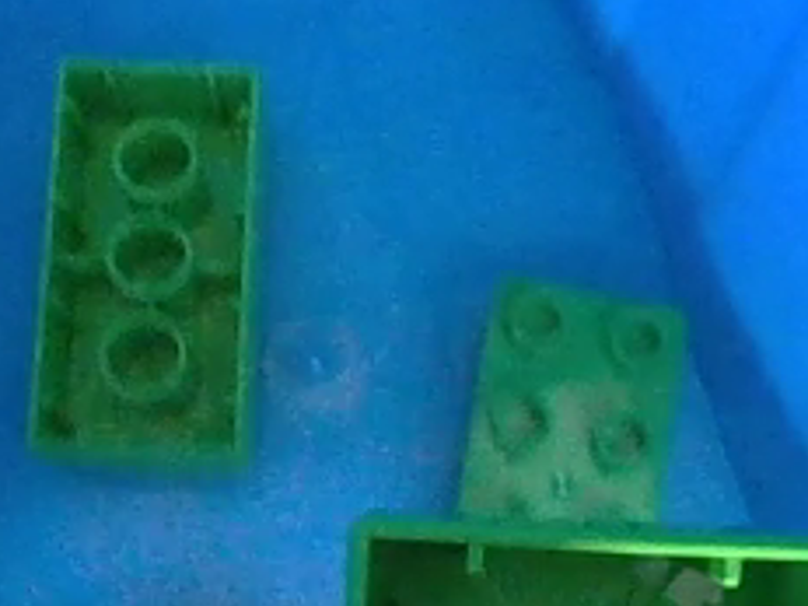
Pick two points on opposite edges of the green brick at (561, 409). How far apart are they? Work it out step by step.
Actual span ≈ 3.1 cm
Endpoints: (478, 395), (668, 427)
Apparent span = √((668 - 478)² + (427 - 395)²) = 193 px
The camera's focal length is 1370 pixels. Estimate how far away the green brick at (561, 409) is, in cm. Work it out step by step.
Depth = focal length × actual span / apparent span = 1370 × 3.1 / 193 = 22.0 cm
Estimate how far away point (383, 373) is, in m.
0.231
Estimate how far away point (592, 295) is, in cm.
22.0
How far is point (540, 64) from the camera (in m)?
0.248
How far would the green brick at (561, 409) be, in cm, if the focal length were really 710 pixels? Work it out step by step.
Depth = focal length × actual span / apparent span = 710 × 3.1 / 193 = 11.4 cm
